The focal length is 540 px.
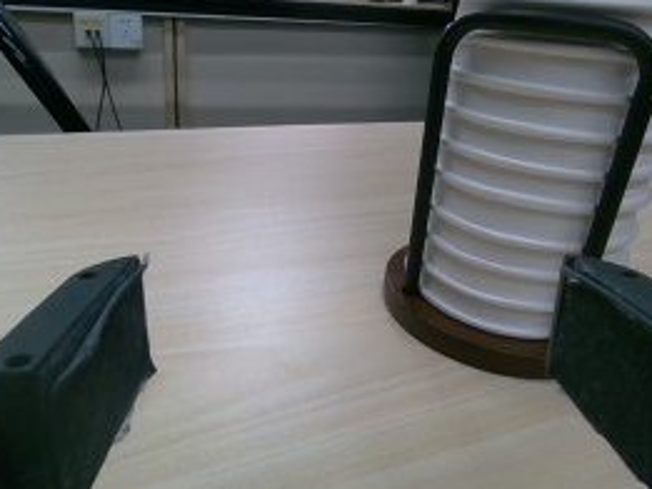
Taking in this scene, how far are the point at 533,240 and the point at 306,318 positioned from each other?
0.324 ft

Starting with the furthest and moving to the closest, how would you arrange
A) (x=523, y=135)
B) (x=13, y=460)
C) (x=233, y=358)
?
(x=233, y=358) > (x=523, y=135) > (x=13, y=460)

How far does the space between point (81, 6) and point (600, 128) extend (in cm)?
145.6

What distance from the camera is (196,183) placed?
0.38 metres

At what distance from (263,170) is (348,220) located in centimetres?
10.6

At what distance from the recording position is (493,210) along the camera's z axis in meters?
0.20

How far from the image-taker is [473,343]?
0.21 meters

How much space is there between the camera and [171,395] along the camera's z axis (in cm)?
18.8

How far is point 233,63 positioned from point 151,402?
155.3 cm

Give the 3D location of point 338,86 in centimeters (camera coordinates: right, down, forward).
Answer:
(3.7, -51.3, 176.7)

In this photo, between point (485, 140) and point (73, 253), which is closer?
point (485, 140)

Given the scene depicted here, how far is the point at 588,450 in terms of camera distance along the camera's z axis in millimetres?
185

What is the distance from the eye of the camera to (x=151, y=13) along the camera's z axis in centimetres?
140.0

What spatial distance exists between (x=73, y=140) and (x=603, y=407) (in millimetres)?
457

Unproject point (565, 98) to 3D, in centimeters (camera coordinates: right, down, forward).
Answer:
(7.7, -4.7, 17.9)

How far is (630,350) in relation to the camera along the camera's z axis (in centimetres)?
8.1

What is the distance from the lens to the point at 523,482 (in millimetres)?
170

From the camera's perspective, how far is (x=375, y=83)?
1813mm

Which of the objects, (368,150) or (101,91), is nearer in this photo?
(368,150)

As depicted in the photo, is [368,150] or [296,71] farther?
[296,71]

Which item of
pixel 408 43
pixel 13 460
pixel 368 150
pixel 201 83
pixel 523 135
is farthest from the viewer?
pixel 408 43

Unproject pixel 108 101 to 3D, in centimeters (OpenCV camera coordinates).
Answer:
(-61.4, -40.5, 149.7)

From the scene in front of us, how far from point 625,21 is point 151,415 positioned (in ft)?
0.64
